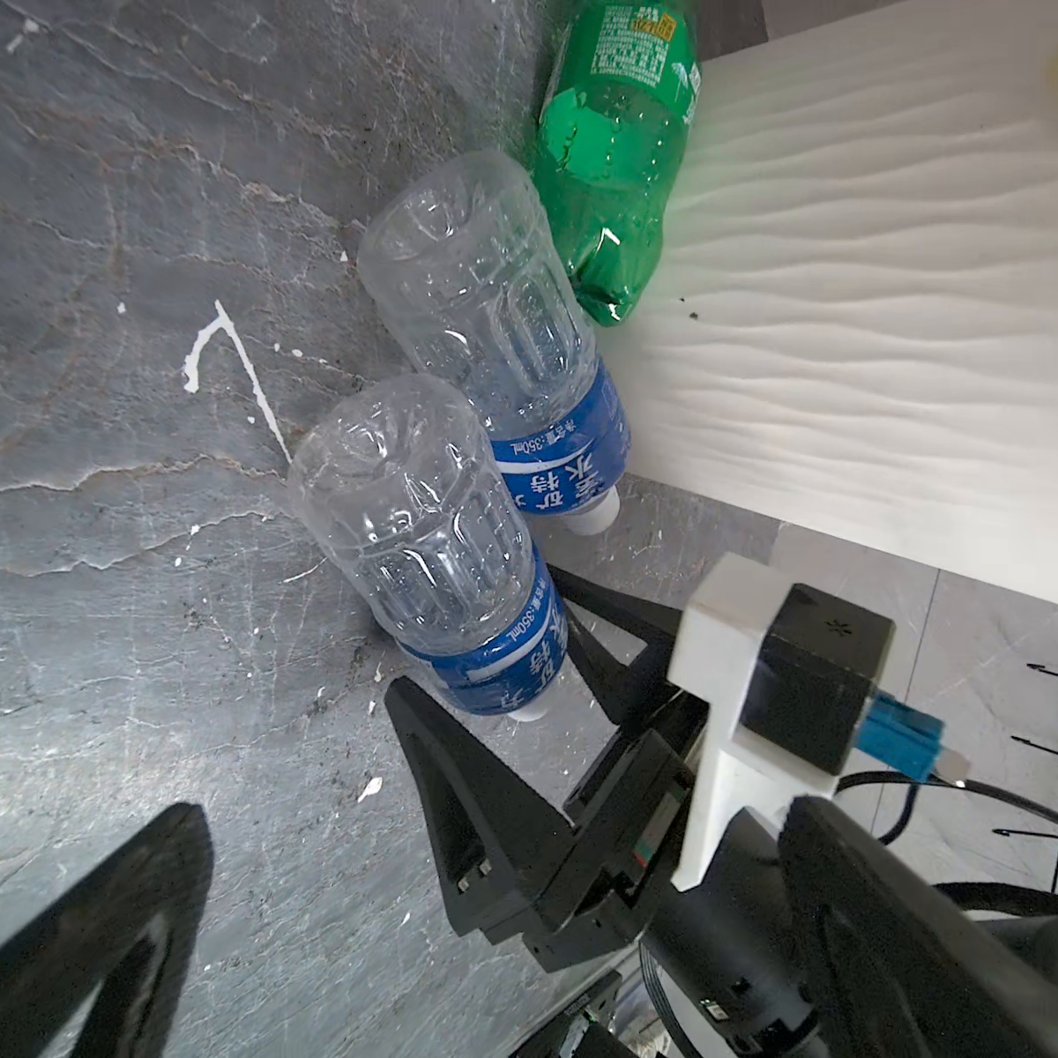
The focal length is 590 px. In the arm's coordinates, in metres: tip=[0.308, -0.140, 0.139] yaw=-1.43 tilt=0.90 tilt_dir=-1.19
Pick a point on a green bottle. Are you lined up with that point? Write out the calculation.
Green bottle: at (616, 156)
Where the gripper would land if lowered straight down: (147, 610)
Gap right in the picture ≈ 0.160 m
Gap up in the picture ≈ 0.130 m
Picture right, in the arm's axes = (cos(yaw), sin(yaw)) = (cos(-1.43), sin(-1.43)) = (0.140, -0.990)
Picture up, in the arm's axes = (-sin(yaw), cos(yaw)) = (0.990, 0.140)
Move = gap right · picture right + gap up · picture up = 0.160 · (0.140, -0.990) + 0.130 · (0.990, 0.140) = (0.151, -0.140) m
New position = tip + move = (0.308, -0.140) + (0.151, -0.140) = (0.459, -0.280) m
Length of the move = √(0.151² + (-0.140)²) = 0.206 m
Lined up (within 0.02 m)? 0.206 ≥ 0.02, so no
